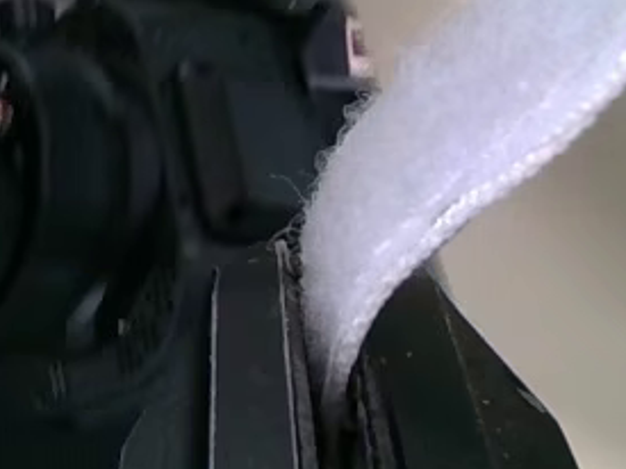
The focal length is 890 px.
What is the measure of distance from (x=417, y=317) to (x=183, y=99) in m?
0.18

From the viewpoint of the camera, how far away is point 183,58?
260 millimetres

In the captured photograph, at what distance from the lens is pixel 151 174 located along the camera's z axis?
237 millimetres

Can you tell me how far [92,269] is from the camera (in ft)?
0.76

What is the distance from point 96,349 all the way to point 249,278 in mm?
175

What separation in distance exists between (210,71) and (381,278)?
0.19 meters

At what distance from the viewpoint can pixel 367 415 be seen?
0.230ft

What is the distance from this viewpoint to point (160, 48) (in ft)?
0.83

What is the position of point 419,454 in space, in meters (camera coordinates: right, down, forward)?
(0.008, 0.016, 0.066)

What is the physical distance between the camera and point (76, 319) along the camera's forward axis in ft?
0.78

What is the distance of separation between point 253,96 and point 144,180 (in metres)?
0.05

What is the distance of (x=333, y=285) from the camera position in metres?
0.08

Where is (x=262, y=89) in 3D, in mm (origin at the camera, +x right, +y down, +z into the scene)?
(-16, -45, 277)

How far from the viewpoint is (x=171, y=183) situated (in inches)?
9.31

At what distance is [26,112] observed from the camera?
0.21 metres

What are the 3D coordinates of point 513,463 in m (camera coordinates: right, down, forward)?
(0.015, 0.017, 0.067)

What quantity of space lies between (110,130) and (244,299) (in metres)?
0.17
